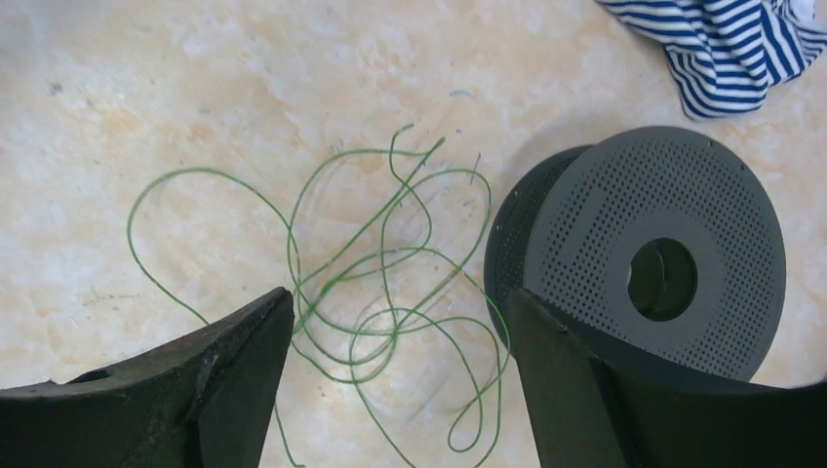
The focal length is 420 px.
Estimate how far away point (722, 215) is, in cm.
28.0
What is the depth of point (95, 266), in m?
0.261
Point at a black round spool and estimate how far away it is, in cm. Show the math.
Pixel: (649, 200)
Endpoints: (506, 197), (784, 275)
Size in the image = √((784 − 506)² + (275 − 197)²) = 289 px
Physical size ≈ 20.0 cm
Depth = focal length × physical size / size in the image = 420 × 20.0 / 289 = 29.1 cm
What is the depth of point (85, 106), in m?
0.258
